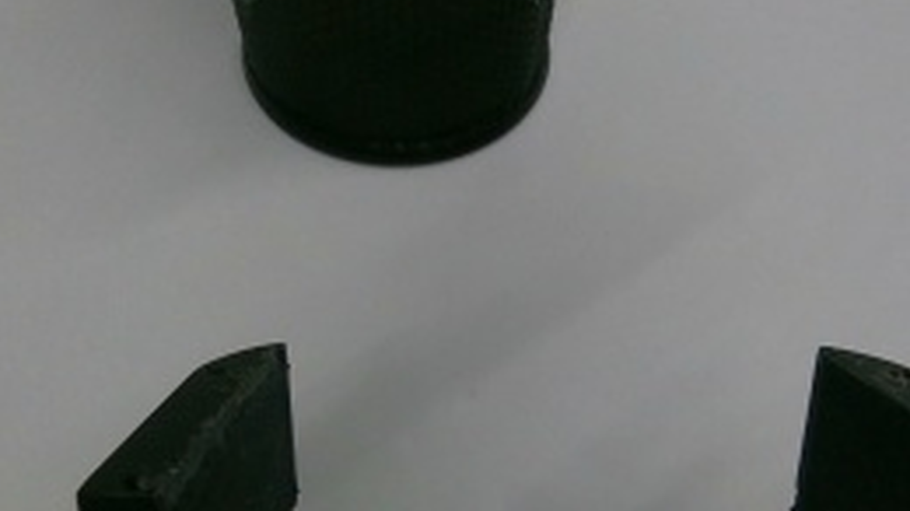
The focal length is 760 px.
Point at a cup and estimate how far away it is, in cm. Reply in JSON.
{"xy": [397, 22], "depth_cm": 16.3}
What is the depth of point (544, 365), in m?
0.17
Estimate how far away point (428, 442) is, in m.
0.16
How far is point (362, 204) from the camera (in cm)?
19.0
